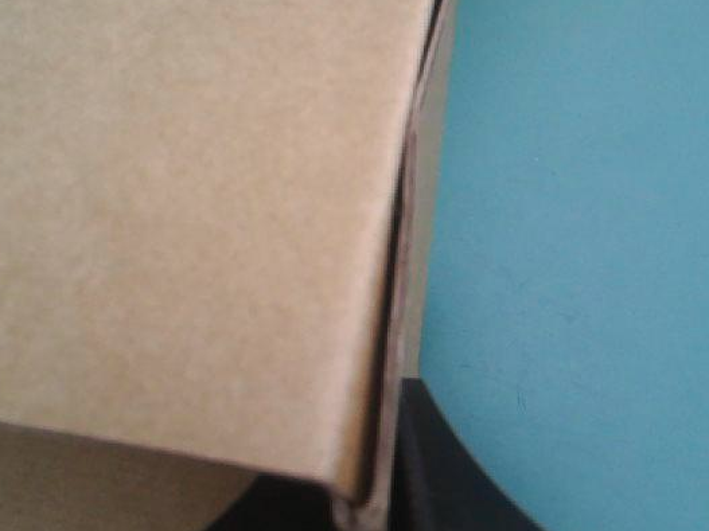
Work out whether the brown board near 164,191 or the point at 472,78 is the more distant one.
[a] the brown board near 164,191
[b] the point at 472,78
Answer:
[b] the point at 472,78
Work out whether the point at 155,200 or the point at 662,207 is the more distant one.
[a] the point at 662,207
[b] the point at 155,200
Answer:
[a] the point at 662,207
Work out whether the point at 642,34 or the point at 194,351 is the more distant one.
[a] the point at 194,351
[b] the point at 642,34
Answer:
[b] the point at 642,34
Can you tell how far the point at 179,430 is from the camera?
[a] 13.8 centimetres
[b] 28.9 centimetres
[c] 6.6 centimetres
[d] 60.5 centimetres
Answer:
[c] 6.6 centimetres
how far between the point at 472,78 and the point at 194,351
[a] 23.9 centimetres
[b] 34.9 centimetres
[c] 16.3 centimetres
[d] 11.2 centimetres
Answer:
[a] 23.9 centimetres
